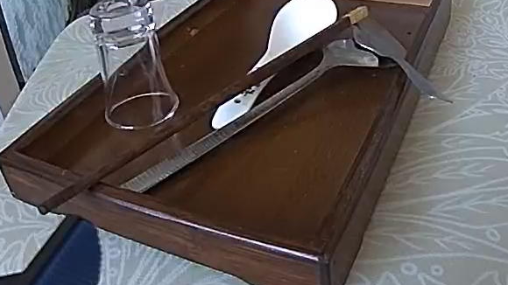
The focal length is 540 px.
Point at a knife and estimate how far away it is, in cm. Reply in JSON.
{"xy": [370, 33], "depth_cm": 33.2}
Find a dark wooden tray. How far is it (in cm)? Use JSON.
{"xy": [278, 207], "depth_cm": 23.4}
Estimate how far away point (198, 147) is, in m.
0.260
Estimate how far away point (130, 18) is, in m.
0.267
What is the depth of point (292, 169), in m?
0.255
